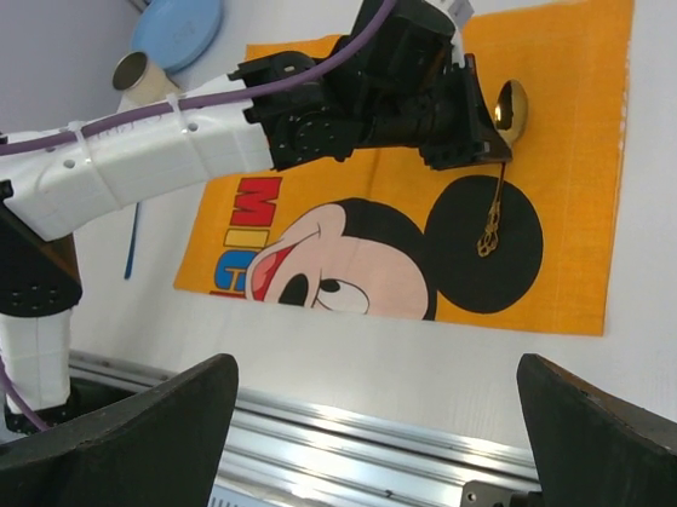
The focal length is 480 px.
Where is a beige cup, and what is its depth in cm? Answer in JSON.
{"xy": [143, 84], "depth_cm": 73.4}
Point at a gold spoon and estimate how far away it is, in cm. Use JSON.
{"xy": [512, 99], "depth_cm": 51.7}
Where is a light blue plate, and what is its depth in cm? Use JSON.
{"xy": [176, 30], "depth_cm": 86.3}
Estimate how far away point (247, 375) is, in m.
0.59
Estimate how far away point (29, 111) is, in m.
0.80
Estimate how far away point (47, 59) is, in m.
0.82
